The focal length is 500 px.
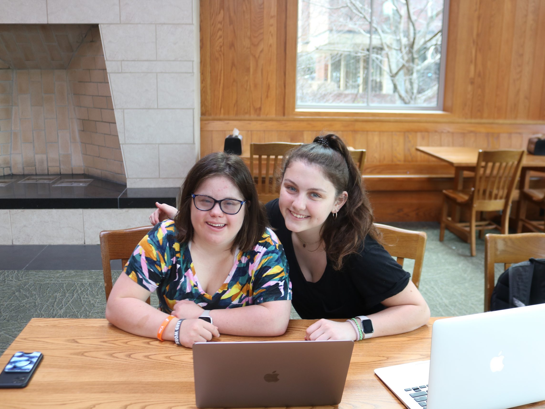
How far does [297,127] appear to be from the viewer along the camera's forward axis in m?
4.98

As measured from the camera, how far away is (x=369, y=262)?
147cm

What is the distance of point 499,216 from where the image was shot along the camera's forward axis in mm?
5031

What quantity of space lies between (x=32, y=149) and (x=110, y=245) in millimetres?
3333

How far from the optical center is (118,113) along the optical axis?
3902 mm

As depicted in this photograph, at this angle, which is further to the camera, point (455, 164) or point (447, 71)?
point (447, 71)

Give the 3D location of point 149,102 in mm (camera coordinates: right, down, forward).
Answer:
(-958, -795, 3893)

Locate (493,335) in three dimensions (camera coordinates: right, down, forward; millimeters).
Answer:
(410, 243, 948)

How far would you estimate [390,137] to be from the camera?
201 inches

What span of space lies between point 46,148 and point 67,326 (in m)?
3.62

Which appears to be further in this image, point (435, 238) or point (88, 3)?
point (435, 238)

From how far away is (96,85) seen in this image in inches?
162

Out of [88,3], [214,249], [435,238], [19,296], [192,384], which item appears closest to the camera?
[192,384]

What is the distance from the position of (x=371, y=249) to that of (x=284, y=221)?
343mm

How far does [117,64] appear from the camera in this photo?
12.4 ft

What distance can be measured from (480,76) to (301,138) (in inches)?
75.2

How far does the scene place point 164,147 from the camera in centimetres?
402

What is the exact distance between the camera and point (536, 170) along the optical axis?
500cm

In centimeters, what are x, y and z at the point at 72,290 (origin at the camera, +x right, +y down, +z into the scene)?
(-125, 54, 312)

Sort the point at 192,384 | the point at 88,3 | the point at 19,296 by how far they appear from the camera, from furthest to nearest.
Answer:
the point at 88,3
the point at 19,296
the point at 192,384

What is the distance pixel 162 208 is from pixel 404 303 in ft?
2.92

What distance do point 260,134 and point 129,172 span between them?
4.77 ft

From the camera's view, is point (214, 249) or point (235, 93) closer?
point (214, 249)
